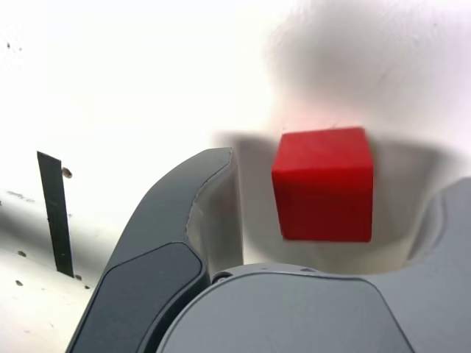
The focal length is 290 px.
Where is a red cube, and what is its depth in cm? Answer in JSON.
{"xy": [321, 168], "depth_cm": 11.4}
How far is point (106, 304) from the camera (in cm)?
6.4
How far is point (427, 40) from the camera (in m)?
0.115
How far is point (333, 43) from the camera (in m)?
0.124
